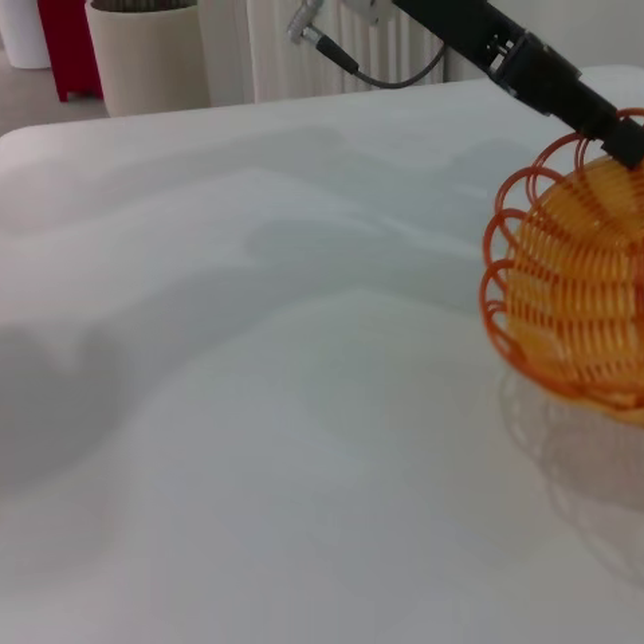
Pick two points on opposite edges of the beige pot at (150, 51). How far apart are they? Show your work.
Actual size ~ 24.7 cm
Edges: (96, 60), (201, 46)
Size in pixels = sqrt((201 - 96)**2 + (60 - 46)**2) = 106 px
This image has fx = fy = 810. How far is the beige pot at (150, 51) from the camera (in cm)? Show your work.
Distance = focal length * actual size / size in pixels = 810 * 24.7 / 106 = 188.7 cm
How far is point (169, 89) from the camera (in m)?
1.948
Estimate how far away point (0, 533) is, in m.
0.303
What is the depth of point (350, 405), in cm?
35.9
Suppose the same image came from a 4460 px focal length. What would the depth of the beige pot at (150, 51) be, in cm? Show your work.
Distance = focal length * actual size / size in pixels = 4460 * 24.7 / 106 = 1039.3 cm
